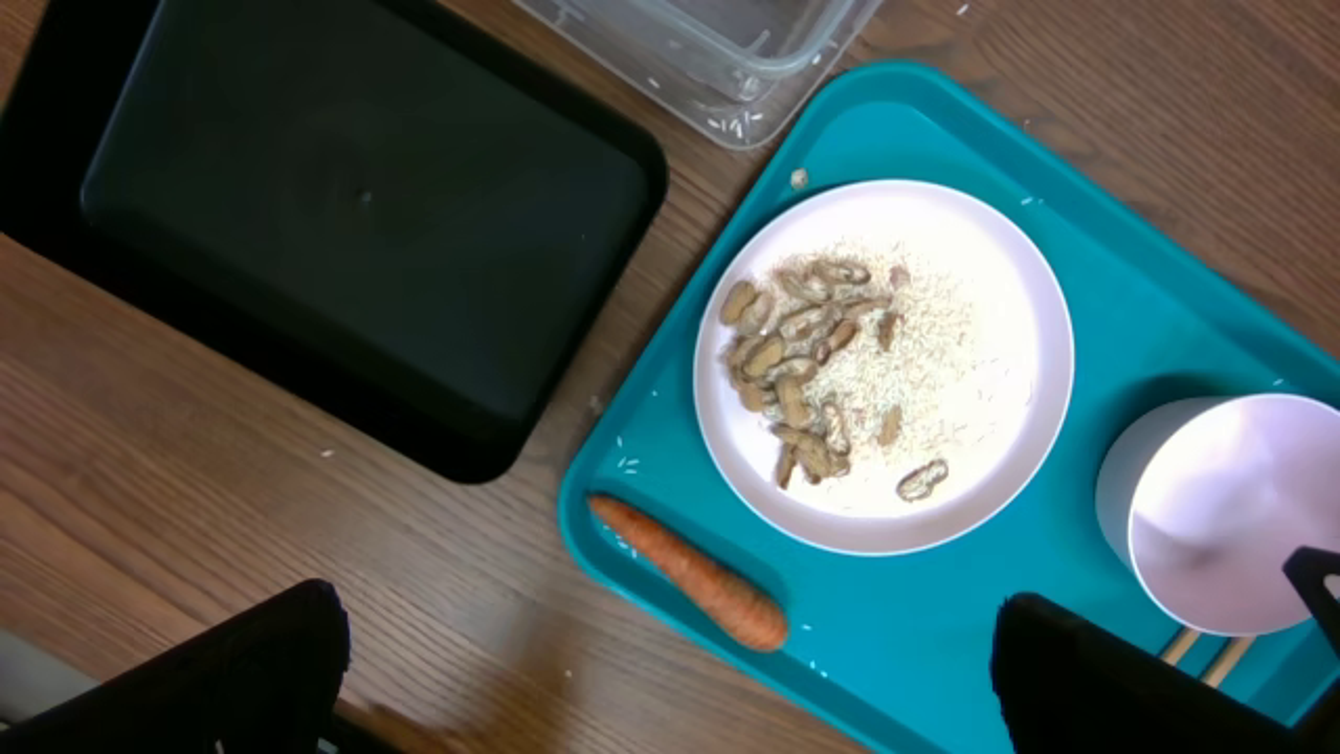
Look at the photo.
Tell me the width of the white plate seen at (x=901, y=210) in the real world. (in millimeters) 188 mm.
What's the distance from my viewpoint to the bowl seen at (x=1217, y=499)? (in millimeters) 356 mm.
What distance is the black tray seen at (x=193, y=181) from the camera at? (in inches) 13 in.
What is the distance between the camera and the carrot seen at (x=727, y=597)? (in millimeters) 350 mm.
